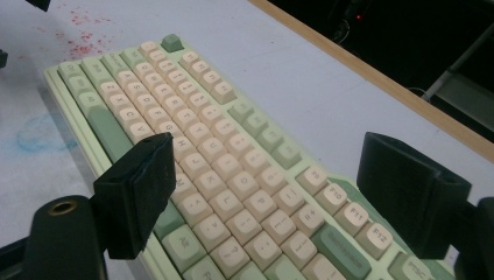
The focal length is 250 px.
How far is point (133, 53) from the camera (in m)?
0.254
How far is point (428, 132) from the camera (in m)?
0.329
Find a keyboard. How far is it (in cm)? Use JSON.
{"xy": [266, 218], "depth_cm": 16.9}
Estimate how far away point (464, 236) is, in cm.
6.2
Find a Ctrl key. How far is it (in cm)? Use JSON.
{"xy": [407, 268], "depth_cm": 15.6}
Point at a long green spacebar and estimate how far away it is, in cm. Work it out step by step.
Position in the image: (115, 142)
Edges: (98, 139), (119, 125)
Span in pixels = √((119 − 98)² + (139 − 125)²) = 25 px
True span ≈ 1.8 cm
Distance = focal length × true span ÷ span in pixels = 250 × 1.8 ÷ 25 = 18.0 cm
